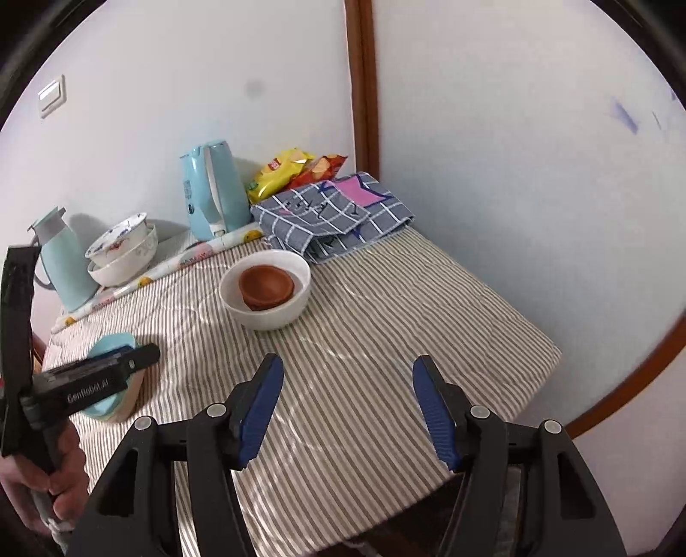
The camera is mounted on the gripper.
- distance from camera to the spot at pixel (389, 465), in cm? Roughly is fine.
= 21
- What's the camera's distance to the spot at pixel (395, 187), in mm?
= 689
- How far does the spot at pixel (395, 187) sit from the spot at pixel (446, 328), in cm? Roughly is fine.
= 50
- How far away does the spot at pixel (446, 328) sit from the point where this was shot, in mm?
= 329
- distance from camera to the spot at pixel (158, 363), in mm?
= 295
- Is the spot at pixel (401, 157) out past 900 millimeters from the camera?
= Nope.
